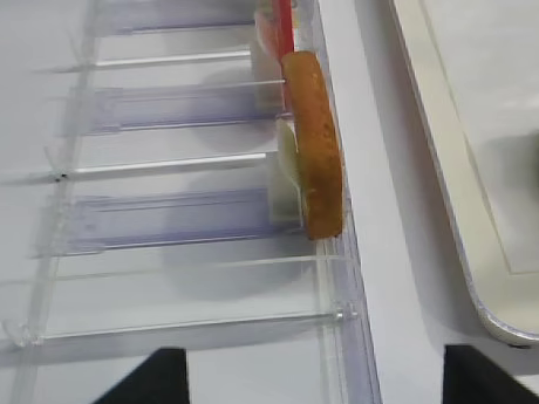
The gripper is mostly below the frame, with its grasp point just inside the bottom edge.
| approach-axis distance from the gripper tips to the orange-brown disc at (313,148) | 17 cm |
